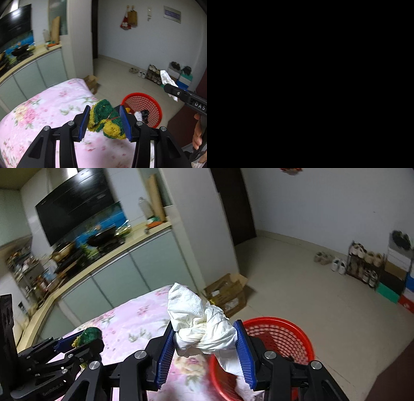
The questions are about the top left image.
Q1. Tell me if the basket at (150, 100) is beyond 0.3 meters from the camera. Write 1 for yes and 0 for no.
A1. 1

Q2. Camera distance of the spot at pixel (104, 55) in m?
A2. approx. 2.435 meters

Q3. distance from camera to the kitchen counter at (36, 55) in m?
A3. approx. 0.728 meters

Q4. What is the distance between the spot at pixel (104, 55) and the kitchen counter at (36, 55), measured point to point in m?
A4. approx. 1.957 meters

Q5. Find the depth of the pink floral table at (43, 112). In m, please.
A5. approx. 0.278 meters

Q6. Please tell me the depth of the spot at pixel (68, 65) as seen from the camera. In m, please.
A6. approx. 1.074 meters

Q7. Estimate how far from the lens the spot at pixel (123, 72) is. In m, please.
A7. approx. 1.855 meters

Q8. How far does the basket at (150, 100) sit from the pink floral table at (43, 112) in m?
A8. approx. 0.519 meters

